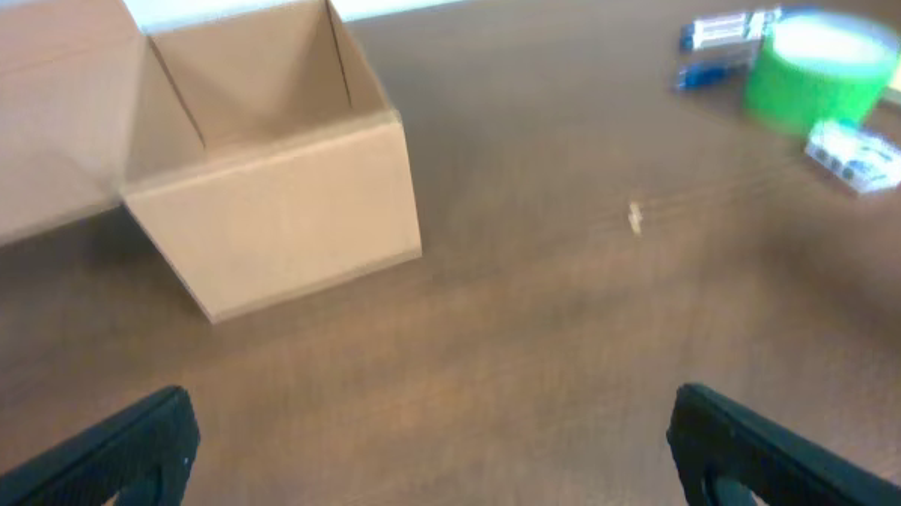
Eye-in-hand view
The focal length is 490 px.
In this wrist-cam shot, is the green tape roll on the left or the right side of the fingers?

For the green tape roll, it's right.

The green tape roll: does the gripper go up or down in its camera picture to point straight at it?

Head up to aim at the green tape roll.

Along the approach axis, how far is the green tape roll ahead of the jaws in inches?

12.9 inches along the approach axis.

